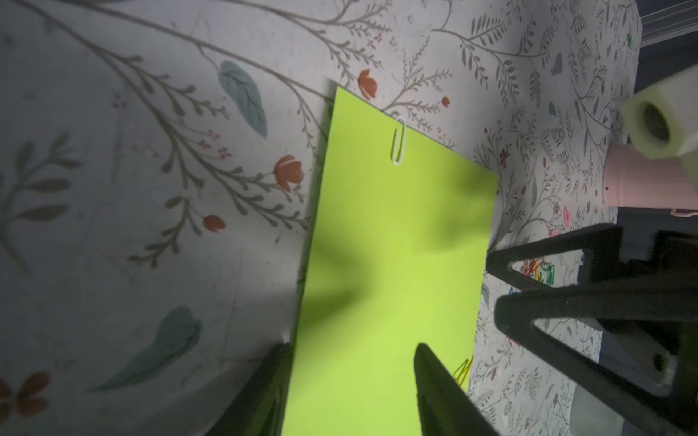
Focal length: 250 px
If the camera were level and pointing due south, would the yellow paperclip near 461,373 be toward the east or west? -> west
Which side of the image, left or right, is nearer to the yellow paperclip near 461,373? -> right
